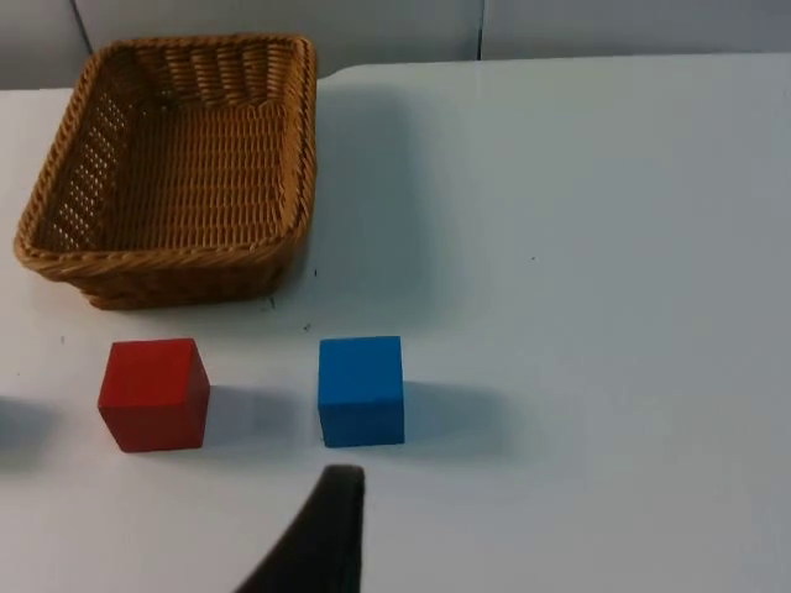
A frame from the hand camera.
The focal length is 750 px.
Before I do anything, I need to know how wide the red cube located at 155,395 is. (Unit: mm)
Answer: Around 72 millimeters, I'd say.
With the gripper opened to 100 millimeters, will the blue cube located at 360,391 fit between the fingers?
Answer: yes
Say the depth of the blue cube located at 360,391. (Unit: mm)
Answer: Maybe 436 millimeters.
